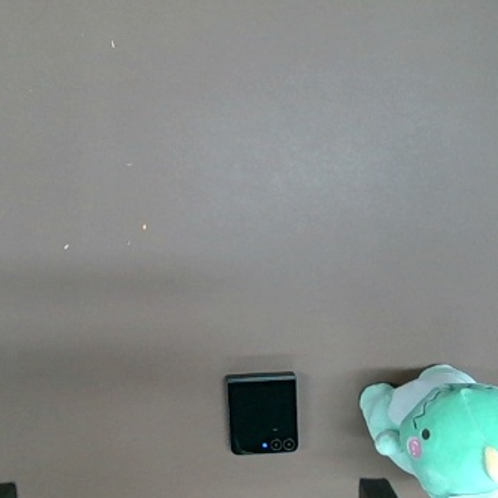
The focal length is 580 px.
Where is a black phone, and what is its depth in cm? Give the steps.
Location: (263, 412)
Endpoints: (260, 373), (264, 452)
Size in the image = sqrt((264 - 260)**2 + (452 - 373)**2) = 79 px
Real size ~ 8.3 cm
Depth = focal length * real size / size in the image = 580 * 8.3 / 79 = 60.9 cm
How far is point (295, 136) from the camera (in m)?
0.569
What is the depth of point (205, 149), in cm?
57.1
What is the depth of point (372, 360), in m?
0.599
